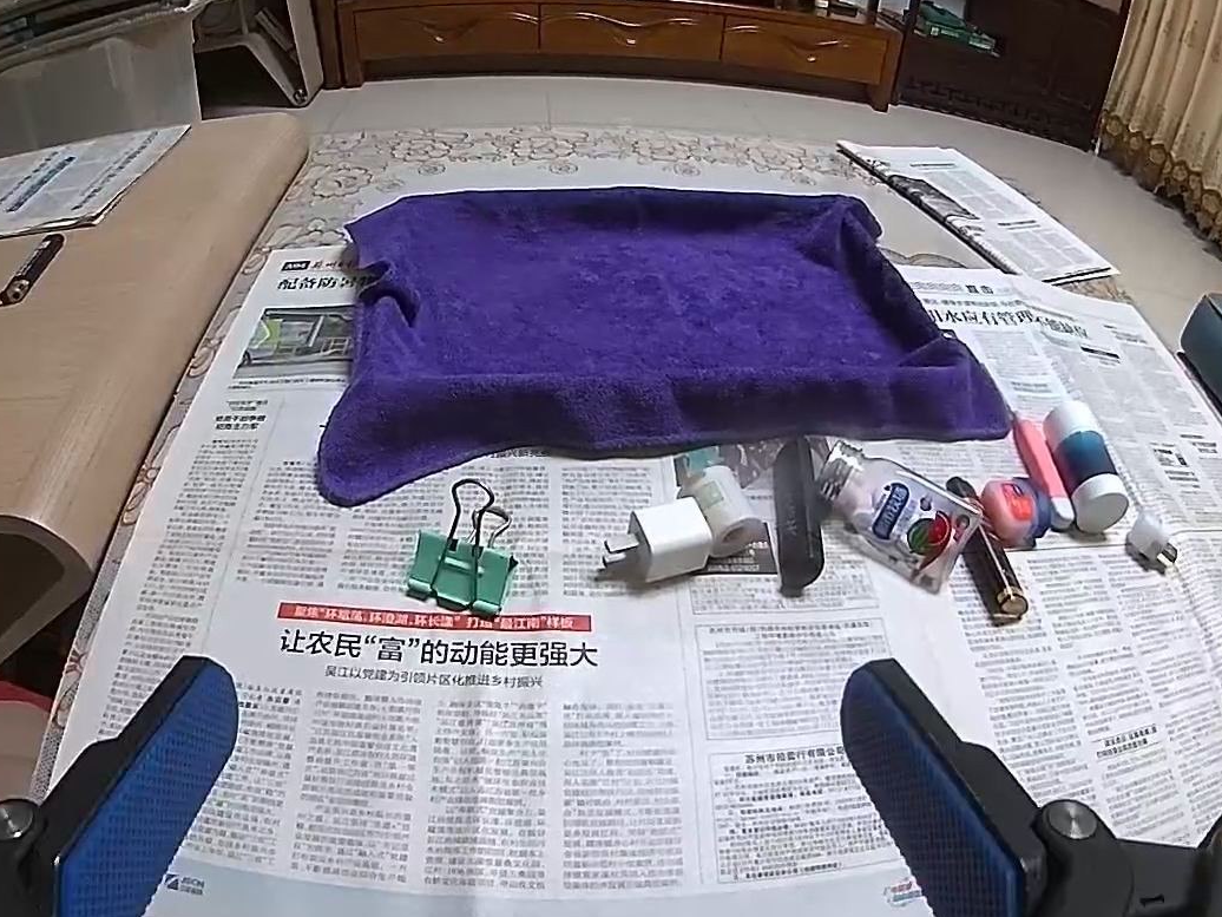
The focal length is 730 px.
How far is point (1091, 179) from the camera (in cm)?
191.0
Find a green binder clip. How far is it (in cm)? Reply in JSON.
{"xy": [455, 572], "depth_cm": 31.0}
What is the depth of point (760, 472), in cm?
35.9
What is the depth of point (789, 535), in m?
0.319
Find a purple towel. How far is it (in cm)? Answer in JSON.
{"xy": [619, 316], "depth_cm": 44.0}
